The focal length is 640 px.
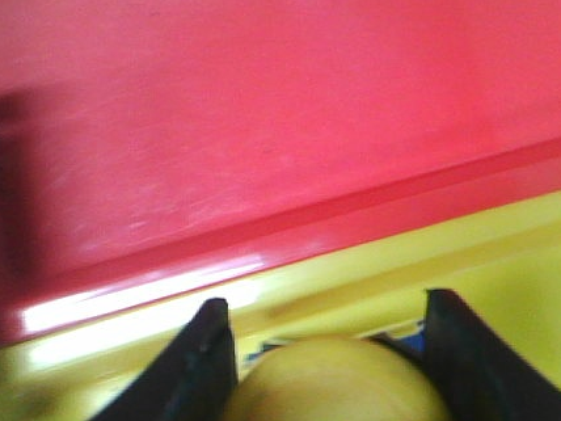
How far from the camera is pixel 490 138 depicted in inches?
11.15

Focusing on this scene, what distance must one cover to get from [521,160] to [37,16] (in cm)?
22.8

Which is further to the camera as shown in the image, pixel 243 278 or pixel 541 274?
pixel 541 274

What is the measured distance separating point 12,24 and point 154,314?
0.509ft

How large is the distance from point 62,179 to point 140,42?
0.235ft

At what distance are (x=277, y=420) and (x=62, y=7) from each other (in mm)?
263

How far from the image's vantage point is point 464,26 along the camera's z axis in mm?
293

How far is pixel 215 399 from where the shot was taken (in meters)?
0.098

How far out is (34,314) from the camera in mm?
262

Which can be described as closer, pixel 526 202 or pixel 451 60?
pixel 526 202

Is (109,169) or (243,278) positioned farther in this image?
(109,169)

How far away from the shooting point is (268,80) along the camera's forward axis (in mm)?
296

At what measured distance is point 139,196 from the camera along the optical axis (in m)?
0.292

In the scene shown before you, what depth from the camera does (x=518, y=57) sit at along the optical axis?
28.8 cm

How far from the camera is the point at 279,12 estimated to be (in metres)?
0.300

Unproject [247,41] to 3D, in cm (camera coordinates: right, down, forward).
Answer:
(-1.6, -7.9, 29.9)

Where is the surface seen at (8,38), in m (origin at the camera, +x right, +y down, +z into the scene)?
(-0.125, -0.079, 0.305)

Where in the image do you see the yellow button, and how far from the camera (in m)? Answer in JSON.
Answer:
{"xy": [340, 412], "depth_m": 0.097}
